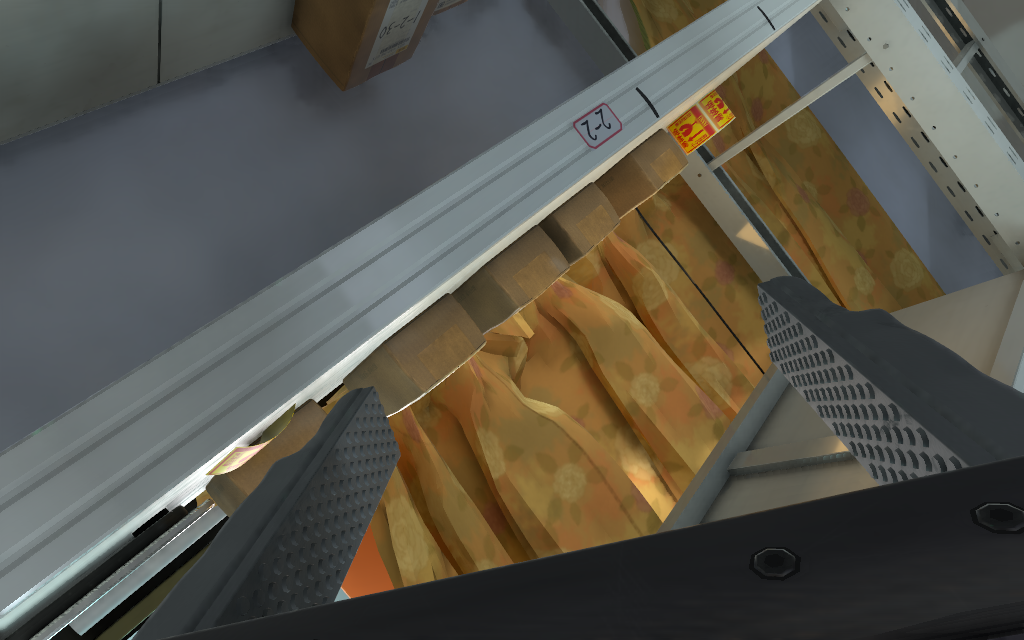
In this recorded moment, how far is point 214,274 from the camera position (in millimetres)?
791

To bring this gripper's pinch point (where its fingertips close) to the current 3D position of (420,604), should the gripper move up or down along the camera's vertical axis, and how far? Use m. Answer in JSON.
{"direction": "down", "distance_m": 0.017}

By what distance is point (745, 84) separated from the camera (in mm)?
1444

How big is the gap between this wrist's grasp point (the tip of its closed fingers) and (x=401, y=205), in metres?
0.23

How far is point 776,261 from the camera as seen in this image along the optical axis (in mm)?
1149

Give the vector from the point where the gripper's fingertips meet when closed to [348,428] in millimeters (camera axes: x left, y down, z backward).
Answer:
(58, 12, 19)

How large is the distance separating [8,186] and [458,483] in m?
0.63

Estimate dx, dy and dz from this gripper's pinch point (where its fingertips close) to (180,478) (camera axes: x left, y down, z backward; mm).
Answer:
(163, 55, -101)

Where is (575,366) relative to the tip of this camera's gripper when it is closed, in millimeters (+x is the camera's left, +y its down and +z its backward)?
(-91, 63, -902)

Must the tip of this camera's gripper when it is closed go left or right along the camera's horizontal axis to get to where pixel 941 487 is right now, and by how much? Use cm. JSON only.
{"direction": "right", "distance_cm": 2.8}

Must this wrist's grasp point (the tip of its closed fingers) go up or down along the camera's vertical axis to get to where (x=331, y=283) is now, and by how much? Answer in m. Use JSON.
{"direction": "up", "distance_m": 0.035}

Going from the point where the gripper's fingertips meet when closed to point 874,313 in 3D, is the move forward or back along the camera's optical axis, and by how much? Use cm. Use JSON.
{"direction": "back", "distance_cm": 5.2}

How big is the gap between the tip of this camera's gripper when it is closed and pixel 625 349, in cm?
87.6

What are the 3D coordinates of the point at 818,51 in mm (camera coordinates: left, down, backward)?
(-811, -711, -1700)

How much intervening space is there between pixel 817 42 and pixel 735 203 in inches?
34.98

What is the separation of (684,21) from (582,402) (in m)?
0.87

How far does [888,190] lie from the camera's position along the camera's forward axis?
5.407 ft

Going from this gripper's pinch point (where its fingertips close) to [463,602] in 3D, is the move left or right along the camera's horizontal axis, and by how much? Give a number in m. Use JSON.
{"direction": "left", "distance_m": 0.021}

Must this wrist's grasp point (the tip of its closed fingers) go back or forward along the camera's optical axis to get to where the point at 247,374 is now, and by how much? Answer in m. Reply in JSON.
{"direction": "forward", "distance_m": 0.128}

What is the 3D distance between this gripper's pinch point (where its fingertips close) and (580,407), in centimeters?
90.2
